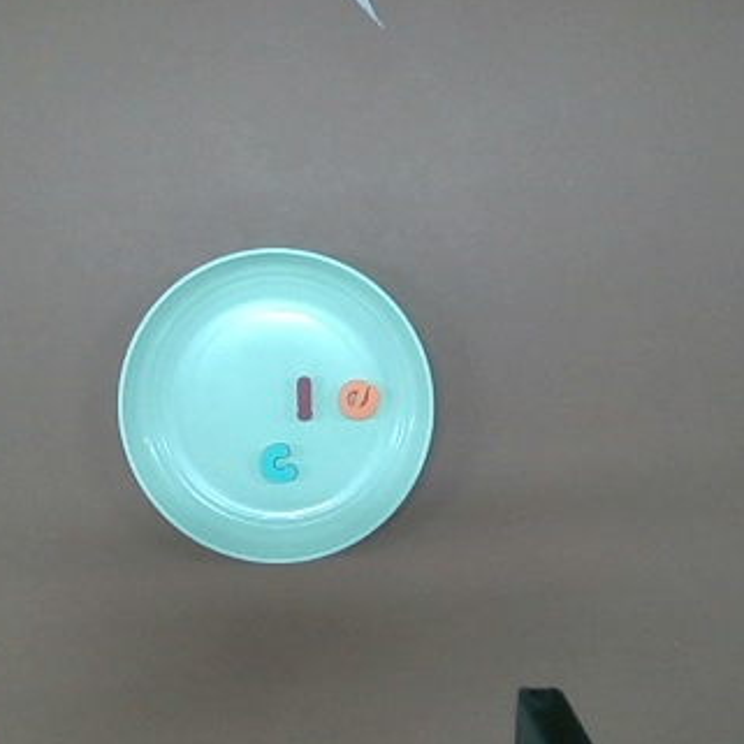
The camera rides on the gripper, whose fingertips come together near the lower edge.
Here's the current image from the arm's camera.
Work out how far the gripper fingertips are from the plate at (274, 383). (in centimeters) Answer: 41.6 cm.
